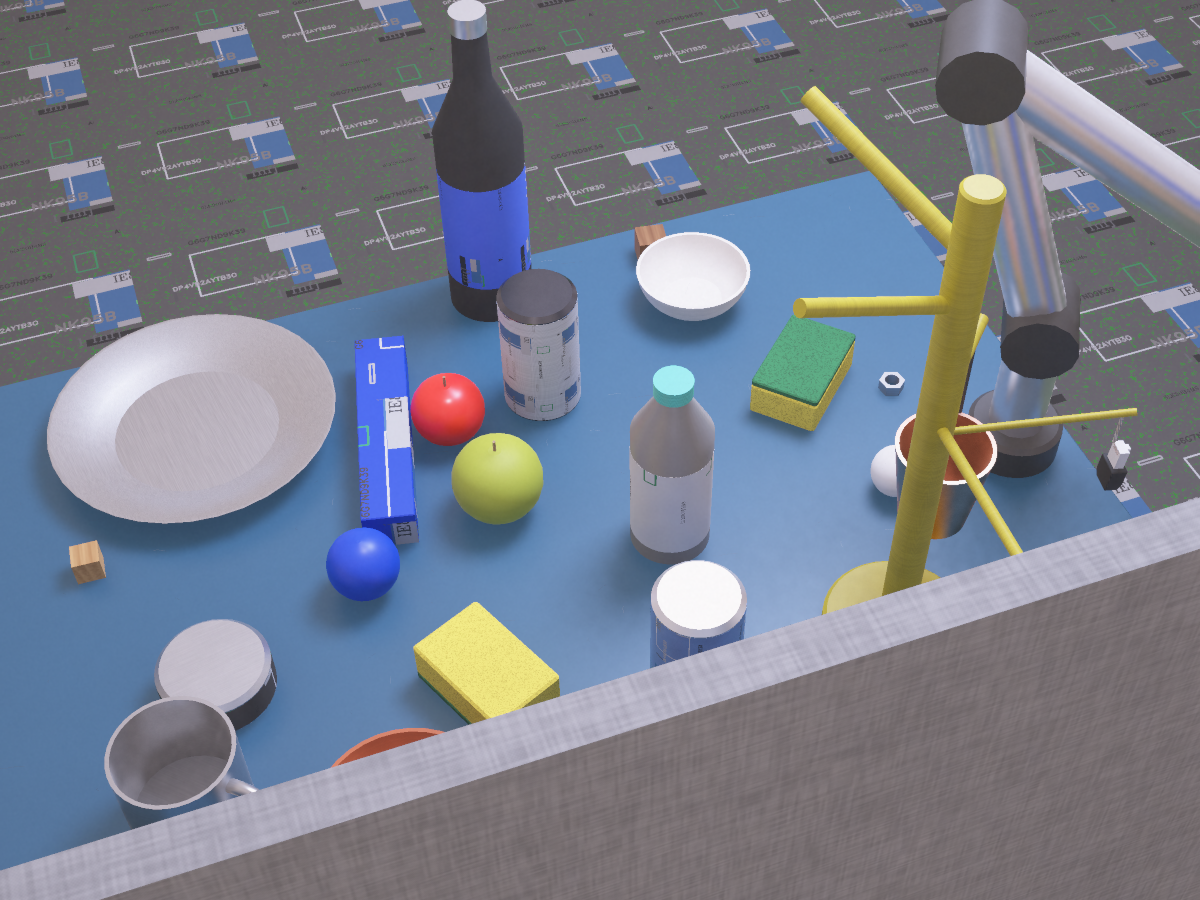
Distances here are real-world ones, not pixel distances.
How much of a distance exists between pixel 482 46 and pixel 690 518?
1.340ft

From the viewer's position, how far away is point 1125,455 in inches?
41.35

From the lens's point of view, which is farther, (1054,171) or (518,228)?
(1054,171)

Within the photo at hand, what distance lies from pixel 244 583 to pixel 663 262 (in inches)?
19.24

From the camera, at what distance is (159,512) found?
4.268ft

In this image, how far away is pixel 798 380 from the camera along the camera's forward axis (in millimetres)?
1361

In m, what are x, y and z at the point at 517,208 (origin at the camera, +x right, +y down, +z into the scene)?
(-0.071, -0.207, 1.390)

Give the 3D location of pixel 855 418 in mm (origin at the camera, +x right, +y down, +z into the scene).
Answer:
(218, -27, 1383)

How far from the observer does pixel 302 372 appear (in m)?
1.406

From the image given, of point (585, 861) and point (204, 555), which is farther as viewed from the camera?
point (204, 555)

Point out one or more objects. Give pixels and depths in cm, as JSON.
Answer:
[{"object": "cube", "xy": [87, 562], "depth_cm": 126.4}, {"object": "ball", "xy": [363, 564], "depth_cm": 122.2}]

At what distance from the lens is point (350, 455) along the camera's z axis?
4.474ft

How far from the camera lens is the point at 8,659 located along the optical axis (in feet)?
4.038

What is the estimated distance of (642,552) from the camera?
128.5 cm

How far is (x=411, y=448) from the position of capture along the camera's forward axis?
1335mm

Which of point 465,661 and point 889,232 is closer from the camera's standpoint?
point 465,661

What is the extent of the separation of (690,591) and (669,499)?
0.126m

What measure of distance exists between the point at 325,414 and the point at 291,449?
4.1 cm
